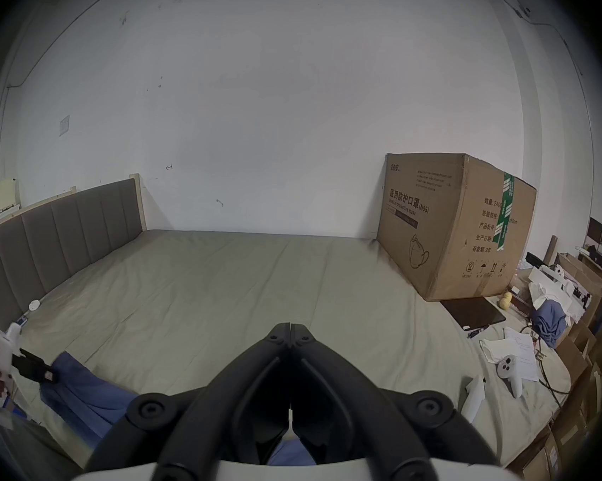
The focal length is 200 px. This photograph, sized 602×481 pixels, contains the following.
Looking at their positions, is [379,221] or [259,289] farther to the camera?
[379,221]

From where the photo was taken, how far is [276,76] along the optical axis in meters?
0.831

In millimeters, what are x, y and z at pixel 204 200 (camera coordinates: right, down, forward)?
(-568, -241, 1081)

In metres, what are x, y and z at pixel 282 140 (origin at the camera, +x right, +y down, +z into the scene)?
(-0.092, -0.522, 0.971)

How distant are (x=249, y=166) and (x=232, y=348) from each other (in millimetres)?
905

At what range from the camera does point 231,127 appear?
935mm

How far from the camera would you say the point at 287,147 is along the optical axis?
3.226 feet

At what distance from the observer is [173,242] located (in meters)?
0.933

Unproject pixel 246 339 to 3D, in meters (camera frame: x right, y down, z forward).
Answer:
(-0.128, 0.237, 0.431)

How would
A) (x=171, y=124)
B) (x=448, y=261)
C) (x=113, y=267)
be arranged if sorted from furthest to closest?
(x=171, y=124), (x=113, y=267), (x=448, y=261)

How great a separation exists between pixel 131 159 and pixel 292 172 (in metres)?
1.096

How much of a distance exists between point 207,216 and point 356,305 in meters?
0.971

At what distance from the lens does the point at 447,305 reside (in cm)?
57.5

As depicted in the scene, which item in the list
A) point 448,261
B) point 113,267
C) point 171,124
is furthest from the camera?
point 171,124

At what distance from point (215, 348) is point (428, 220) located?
2.553 ft

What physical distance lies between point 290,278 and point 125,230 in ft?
3.435

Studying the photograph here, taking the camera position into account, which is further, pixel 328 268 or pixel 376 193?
pixel 376 193

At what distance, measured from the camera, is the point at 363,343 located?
17.38 inches

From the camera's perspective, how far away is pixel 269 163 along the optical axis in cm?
101.4

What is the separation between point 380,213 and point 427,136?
1.841ft

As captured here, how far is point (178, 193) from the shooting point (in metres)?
1.061

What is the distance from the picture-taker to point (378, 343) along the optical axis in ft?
1.437
